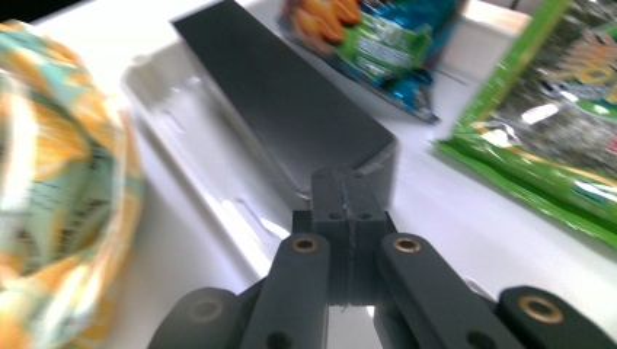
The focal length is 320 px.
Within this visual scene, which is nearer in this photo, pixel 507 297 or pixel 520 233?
pixel 507 297

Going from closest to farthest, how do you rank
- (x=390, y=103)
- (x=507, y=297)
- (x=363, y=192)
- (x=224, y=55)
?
(x=507, y=297), (x=363, y=192), (x=224, y=55), (x=390, y=103)

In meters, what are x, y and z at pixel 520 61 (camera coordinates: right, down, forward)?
(0.115, -0.061, 0.170)

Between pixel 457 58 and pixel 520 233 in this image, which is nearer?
pixel 520 233

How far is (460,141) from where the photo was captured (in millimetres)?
178

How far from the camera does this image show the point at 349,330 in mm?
141

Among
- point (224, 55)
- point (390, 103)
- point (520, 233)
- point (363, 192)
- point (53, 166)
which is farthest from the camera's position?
point (390, 103)

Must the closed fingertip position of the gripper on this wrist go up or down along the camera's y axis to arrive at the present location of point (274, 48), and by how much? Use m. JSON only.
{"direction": "up", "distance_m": 0.079}

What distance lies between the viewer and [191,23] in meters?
0.213

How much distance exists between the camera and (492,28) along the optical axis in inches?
7.93

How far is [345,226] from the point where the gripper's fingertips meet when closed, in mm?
38

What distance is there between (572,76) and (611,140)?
37 mm

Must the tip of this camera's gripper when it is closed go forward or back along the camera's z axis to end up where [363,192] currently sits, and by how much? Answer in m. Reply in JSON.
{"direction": "back", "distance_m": 0.028}

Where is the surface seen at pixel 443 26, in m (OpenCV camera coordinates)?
(0.077, -0.084, 0.179)

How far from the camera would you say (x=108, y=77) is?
0.969 feet

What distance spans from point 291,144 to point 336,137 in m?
0.020

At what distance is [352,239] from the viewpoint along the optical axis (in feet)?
0.245

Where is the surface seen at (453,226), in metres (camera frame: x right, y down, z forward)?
(0.075, 0.027, 0.163)

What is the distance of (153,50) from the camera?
0.243 metres

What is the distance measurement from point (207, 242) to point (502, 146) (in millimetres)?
169

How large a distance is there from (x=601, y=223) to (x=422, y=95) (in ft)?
0.363

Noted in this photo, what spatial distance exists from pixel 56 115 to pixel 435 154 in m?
0.202

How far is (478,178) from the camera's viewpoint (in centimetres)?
17.7

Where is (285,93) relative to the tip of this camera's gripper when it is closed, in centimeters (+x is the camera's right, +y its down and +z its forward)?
(-2.0, -4.7, 4.6)

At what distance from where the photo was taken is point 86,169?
0.150m

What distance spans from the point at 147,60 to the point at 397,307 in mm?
251

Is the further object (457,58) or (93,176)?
(457,58)
